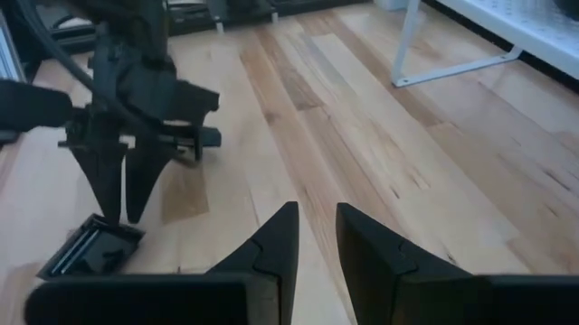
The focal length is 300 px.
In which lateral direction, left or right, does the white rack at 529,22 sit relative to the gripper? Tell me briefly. Relative to my fingers, the white rack at 529,22 is on my right.
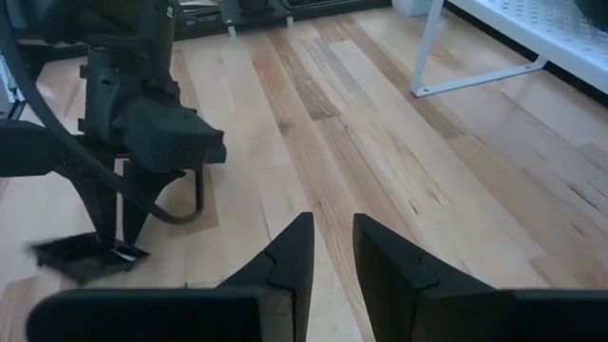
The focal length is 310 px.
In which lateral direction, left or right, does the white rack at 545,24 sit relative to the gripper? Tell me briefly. Relative to my fingers, the white rack at 545,24 is on my right.
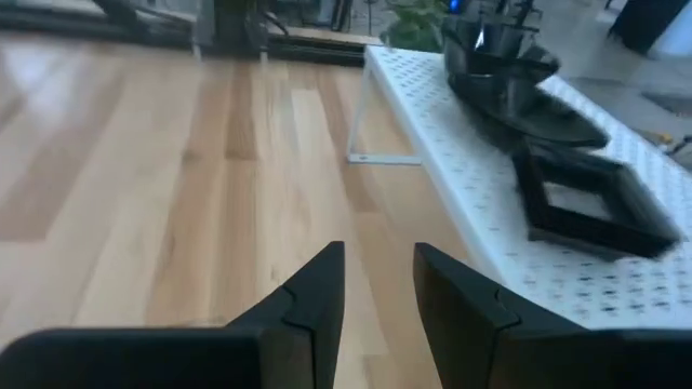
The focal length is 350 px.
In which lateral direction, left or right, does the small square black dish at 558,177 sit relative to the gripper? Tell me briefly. Relative to my fingers, the small square black dish at 558,177 is on my right.
